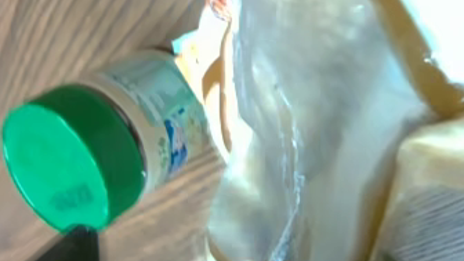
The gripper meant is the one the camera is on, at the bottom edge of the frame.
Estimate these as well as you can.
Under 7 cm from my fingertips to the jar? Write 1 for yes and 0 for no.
0
